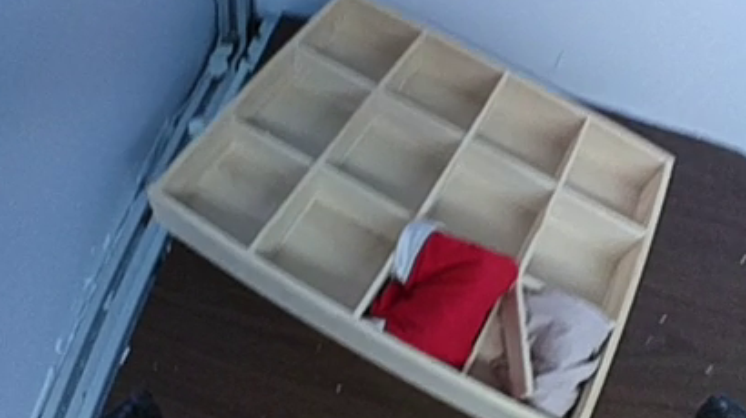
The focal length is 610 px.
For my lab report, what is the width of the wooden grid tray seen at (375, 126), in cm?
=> About 33.6 cm
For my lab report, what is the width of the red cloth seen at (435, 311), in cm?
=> About 5.9 cm
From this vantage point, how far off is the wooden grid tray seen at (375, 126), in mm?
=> About 490 mm
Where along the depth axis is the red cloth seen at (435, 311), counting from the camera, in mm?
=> About 382 mm
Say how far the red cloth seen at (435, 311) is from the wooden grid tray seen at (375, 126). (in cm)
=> About 16.7 cm
